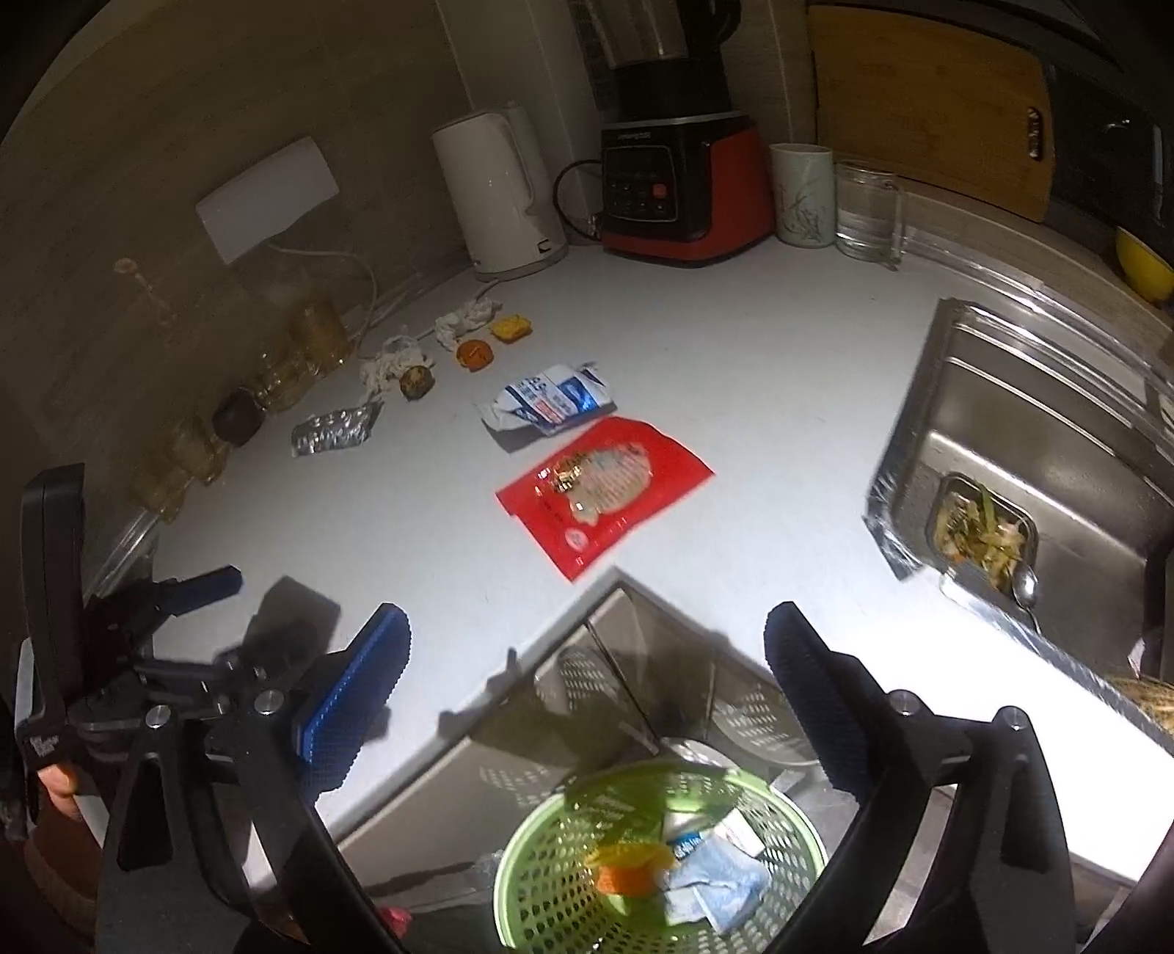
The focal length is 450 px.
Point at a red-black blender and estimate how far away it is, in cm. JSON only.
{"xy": [687, 180], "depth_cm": 42.2}
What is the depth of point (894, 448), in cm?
26.5
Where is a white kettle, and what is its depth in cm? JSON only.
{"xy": [491, 160], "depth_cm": 46.8}
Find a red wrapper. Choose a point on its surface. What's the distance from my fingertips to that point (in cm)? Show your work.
Where the fingertips would meet: pixel (589, 607), depth ≈ 12.9 cm
Red wrapper: pixel (621, 472), depth ≈ 29.8 cm
Forward = object depth − fingertip depth = 29.8 − 12.9 = 16.9 cm
Right of the fingertips ≈ 2.3 cm
Down from the fingertips ≈ -4.4 cm
Total distance = √(forward² + right² + down²) = √(16.9² + 2.3² + (-4.4)²) = 17.6 cm
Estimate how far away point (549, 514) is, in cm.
29.0
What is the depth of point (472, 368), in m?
0.441
